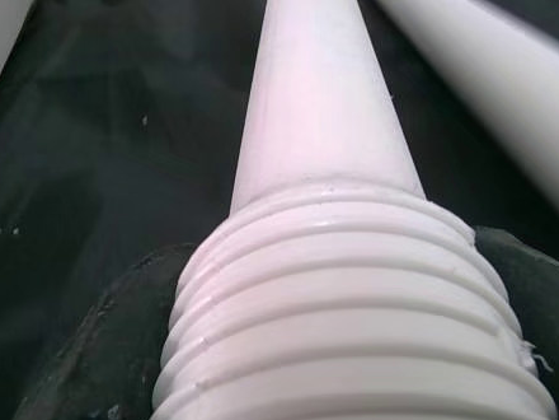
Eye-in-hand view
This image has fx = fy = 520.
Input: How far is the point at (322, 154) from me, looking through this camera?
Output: The camera is 8.4 centimetres from the point at (322, 154).
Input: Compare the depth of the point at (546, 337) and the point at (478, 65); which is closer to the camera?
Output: The point at (546, 337) is in front.
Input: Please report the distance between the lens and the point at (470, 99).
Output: The camera is 19.9 centimetres from the point at (470, 99).
